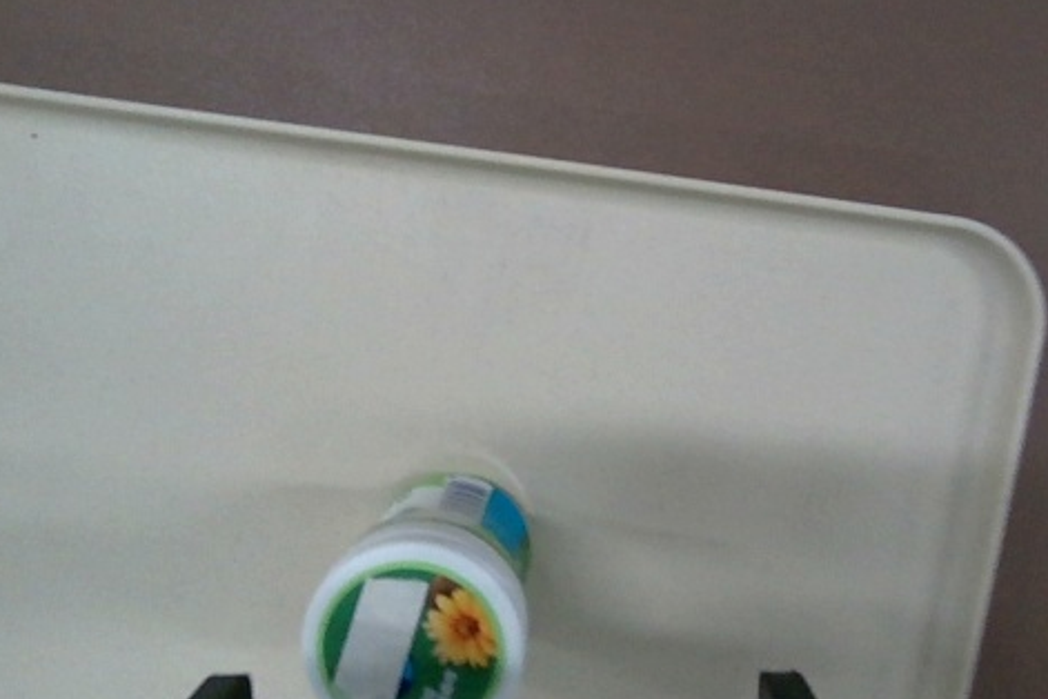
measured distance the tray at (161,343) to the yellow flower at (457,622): 0.15 m
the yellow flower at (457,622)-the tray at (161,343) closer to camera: the yellow flower
